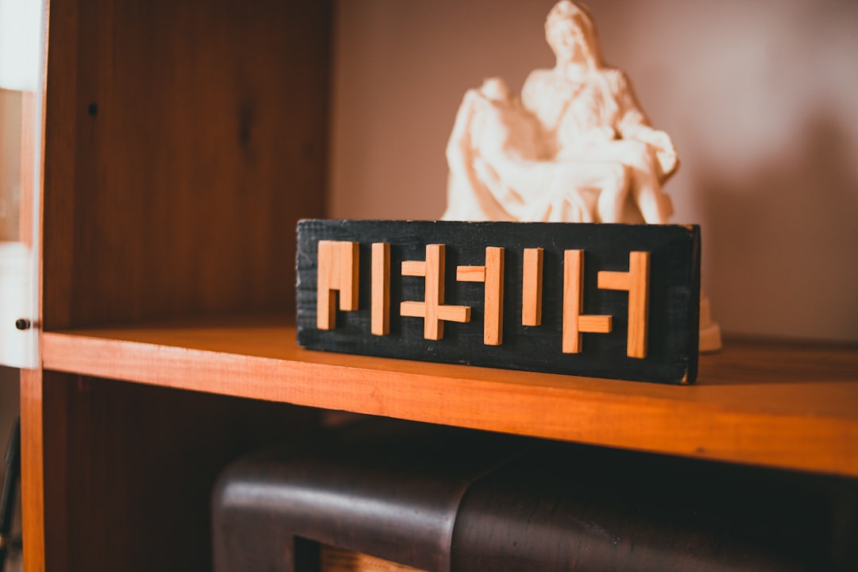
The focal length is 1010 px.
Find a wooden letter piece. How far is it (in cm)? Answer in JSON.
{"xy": [635, 299], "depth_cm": 51.2}
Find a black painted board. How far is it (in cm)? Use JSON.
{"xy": [516, 336], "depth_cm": 54.7}
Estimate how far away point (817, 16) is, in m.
0.751
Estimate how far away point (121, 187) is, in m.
0.724
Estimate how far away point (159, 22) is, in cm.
75.8
